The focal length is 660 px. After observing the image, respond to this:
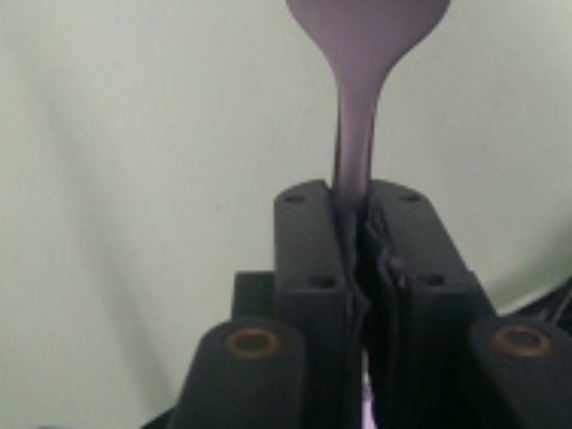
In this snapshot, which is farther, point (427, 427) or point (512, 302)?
point (512, 302)

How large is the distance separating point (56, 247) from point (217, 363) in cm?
16.4

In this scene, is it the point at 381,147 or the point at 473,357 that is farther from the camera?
the point at 381,147

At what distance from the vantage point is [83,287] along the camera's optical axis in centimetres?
21.8

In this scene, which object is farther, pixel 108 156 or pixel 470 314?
pixel 108 156

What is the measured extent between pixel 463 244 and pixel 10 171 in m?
0.153

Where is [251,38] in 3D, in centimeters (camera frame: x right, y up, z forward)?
(-1.2, 6.0, 22.4)

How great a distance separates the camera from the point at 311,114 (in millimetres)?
223

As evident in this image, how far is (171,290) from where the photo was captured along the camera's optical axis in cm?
21.9

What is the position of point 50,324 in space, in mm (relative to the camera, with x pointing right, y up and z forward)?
(-77, -36, 217)

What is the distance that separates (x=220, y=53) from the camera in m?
0.223

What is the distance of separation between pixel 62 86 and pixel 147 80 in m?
0.029

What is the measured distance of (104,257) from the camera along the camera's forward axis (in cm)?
21.9

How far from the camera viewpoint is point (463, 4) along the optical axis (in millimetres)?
227

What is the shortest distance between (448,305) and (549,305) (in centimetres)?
14.9

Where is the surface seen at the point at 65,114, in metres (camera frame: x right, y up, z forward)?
(-0.074, 0.034, 0.220)

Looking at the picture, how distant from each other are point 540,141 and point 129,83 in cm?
14.1

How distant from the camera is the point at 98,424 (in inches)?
8.50

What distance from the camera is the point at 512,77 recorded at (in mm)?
226

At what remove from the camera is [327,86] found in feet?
0.735

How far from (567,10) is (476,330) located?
19.2 centimetres
